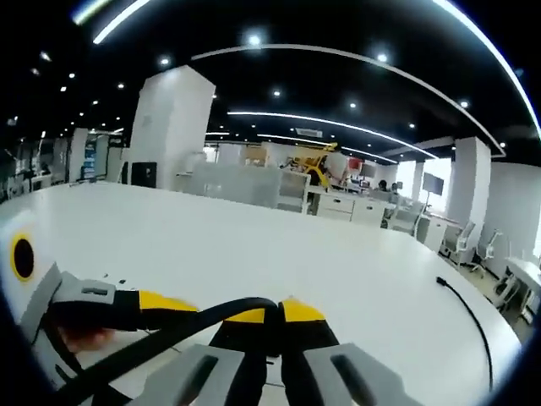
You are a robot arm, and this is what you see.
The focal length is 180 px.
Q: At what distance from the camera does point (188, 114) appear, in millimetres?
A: Depth: 2329 millimetres.
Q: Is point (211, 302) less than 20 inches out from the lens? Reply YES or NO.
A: YES
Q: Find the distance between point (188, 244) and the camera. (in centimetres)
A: Maybe 31.4 centimetres.
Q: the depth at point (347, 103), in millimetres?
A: About 3217 millimetres.
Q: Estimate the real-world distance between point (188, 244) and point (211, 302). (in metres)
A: 0.165 metres
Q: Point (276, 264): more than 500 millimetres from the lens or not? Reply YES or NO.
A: NO
